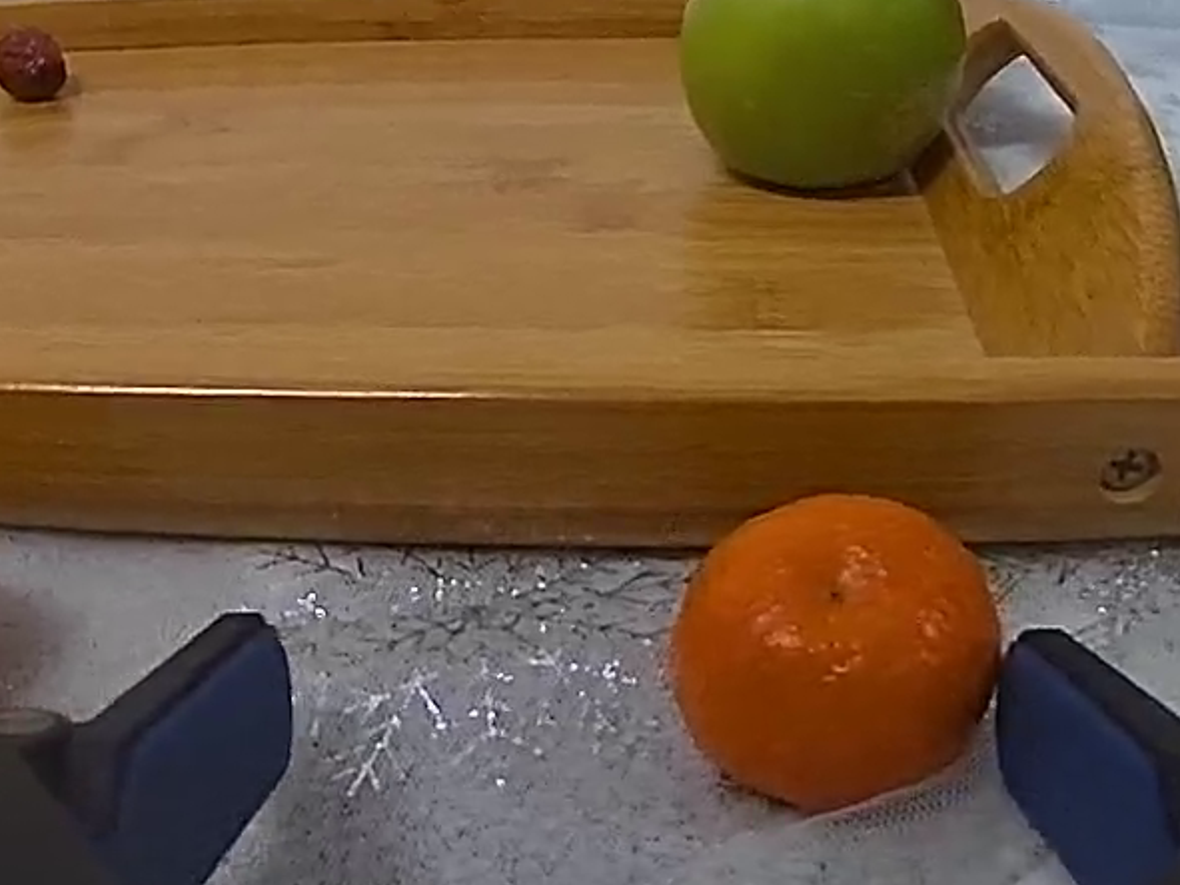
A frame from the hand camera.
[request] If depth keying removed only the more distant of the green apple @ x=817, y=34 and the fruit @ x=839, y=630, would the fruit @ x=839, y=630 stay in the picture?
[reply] yes
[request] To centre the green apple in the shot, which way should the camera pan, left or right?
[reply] right
